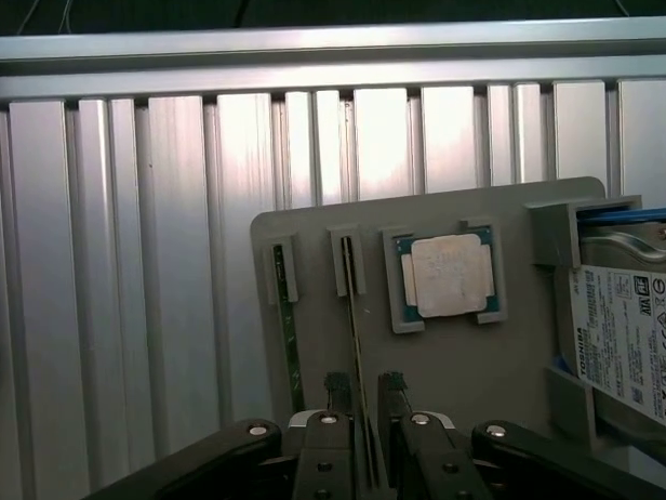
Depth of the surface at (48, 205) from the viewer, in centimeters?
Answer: 24.6cm
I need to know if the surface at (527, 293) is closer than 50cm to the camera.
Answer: Yep
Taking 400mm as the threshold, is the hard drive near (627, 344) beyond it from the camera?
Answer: Nope
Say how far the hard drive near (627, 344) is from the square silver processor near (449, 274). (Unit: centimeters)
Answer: 8.6cm
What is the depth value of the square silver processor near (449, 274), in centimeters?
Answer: 23.1cm
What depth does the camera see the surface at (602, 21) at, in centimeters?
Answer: 25.2cm
